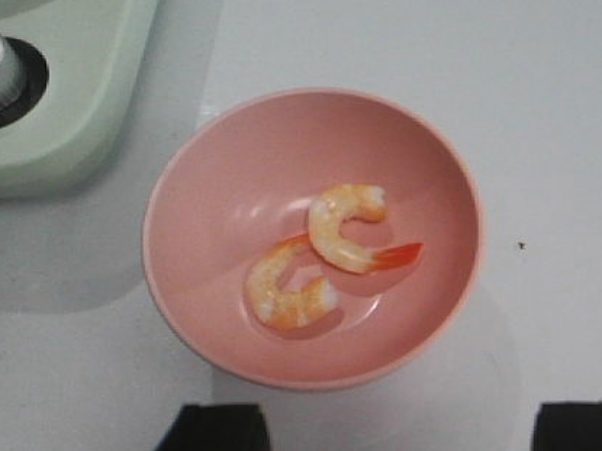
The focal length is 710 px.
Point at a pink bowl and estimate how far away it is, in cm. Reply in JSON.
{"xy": [235, 190], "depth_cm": 31.7}
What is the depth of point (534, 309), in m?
0.332
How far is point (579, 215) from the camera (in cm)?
35.3
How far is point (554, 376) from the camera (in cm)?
31.8
